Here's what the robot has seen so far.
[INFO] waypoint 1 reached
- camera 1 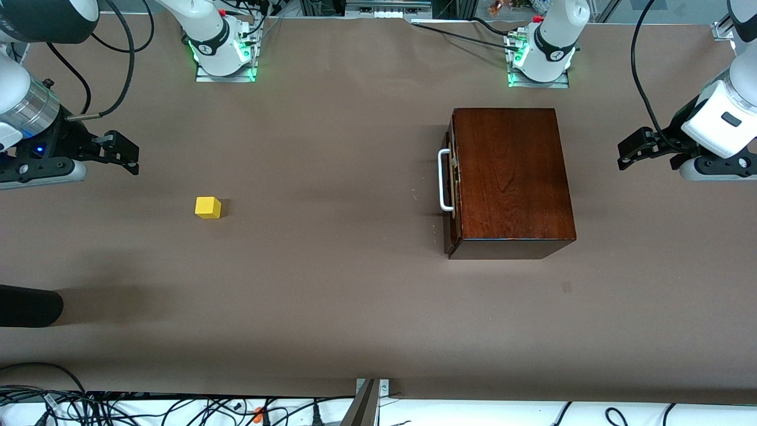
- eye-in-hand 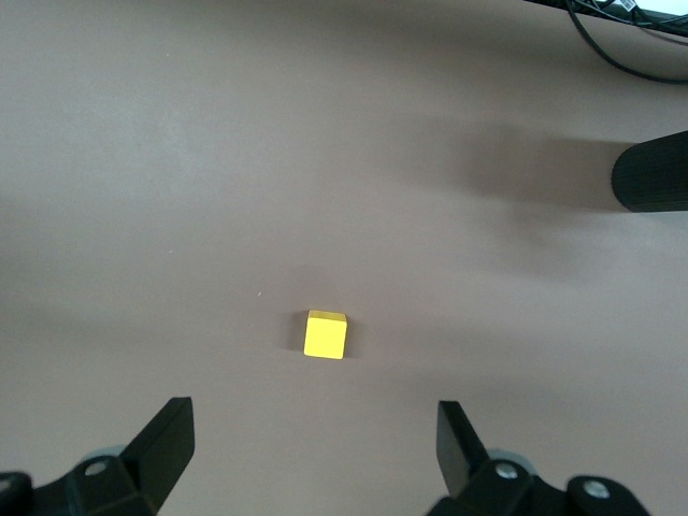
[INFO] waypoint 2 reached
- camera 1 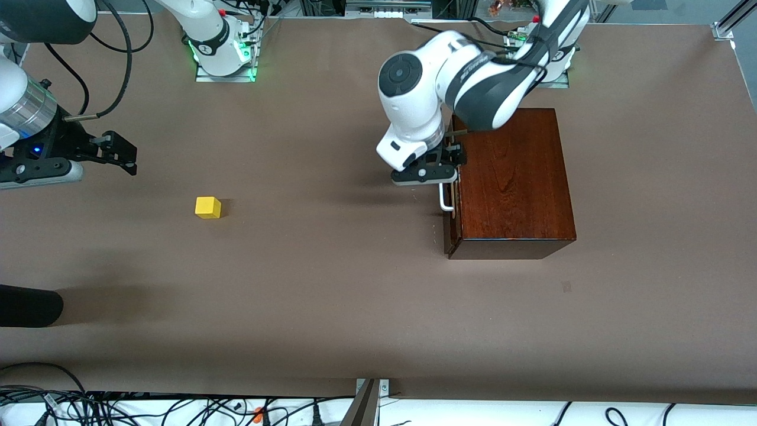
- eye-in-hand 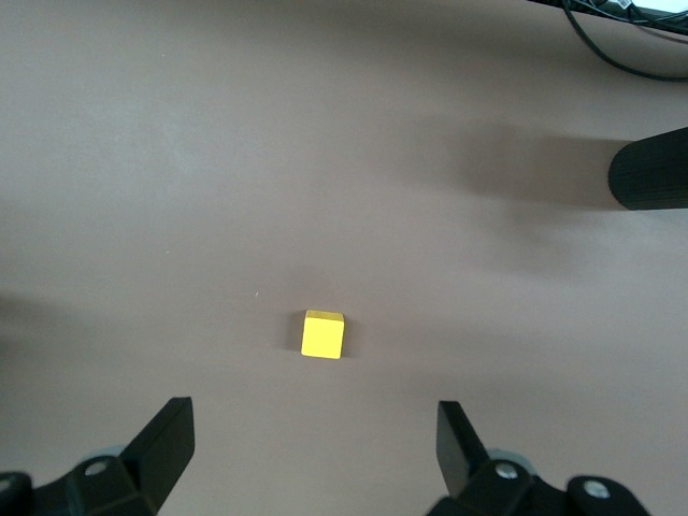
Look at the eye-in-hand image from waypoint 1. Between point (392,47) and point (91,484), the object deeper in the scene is point (392,47).
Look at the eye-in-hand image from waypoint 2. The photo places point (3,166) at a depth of twenty-one inches.
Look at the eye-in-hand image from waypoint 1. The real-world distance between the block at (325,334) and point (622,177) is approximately seventeen inches.
